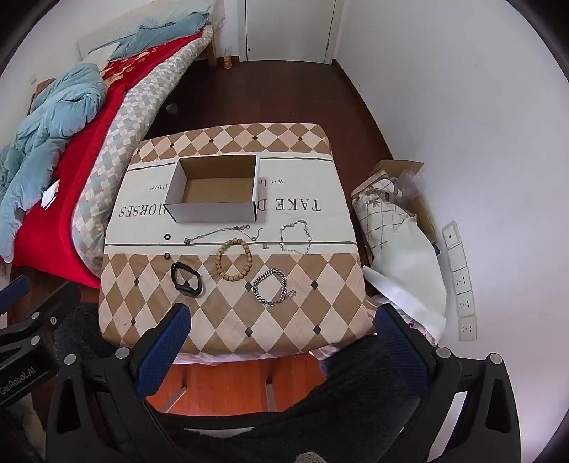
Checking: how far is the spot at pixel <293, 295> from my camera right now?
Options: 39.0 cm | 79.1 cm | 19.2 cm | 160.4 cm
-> 39.0 cm
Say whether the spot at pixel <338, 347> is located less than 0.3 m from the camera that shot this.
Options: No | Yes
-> No
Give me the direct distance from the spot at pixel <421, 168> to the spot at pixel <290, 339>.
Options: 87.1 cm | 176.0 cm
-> 87.1 cm
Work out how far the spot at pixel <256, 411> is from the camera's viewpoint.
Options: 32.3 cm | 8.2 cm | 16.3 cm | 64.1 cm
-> 64.1 cm
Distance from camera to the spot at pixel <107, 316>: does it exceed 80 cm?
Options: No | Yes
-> No
